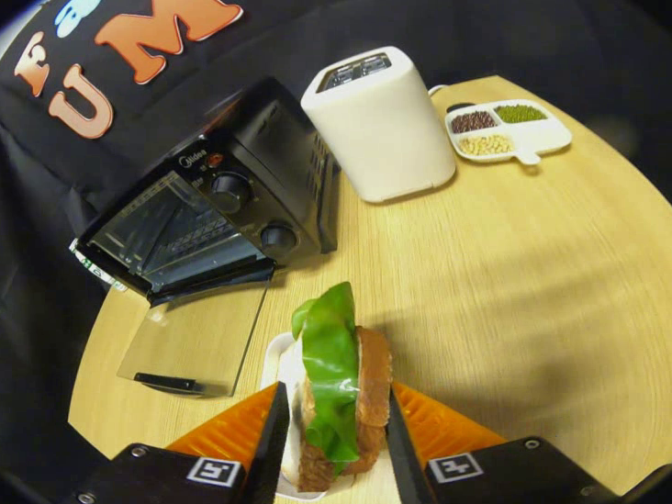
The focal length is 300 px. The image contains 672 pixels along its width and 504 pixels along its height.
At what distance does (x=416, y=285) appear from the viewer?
0.258 meters

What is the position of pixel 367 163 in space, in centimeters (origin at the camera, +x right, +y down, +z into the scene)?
(3.3, -10.6, 30.1)

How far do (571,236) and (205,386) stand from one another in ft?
1.367

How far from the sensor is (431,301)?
9.52 inches

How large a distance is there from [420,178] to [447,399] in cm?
24.7

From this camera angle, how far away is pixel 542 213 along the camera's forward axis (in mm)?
238

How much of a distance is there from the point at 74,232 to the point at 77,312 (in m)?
0.348

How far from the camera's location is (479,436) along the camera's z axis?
0.079 metres

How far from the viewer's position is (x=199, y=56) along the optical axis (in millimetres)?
482

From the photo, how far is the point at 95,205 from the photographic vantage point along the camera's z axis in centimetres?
88.7

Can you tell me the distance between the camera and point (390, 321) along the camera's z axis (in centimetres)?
24.8

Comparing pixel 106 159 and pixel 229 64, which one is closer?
pixel 229 64

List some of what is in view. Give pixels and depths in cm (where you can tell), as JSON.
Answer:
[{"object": "green lettuce leaf", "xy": [329, 355]}, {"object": "black toaster oven", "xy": [228, 198], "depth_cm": 23.9}, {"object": "wooden table", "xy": [541, 272], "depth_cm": 20.8}, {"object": "small white plate", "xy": [285, 375]}, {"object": "white toaster", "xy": [380, 124], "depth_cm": 25.9}, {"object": "sandwich", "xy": [338, 400], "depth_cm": 11.3}]

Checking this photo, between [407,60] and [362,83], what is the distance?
0.201ft

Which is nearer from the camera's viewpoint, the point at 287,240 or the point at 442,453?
the point at 442,453

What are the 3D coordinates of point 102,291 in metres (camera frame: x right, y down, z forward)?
(-0.916, 0.164, 0.909)

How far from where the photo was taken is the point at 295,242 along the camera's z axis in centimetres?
29.3

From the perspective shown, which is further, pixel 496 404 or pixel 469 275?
pixel 469 275
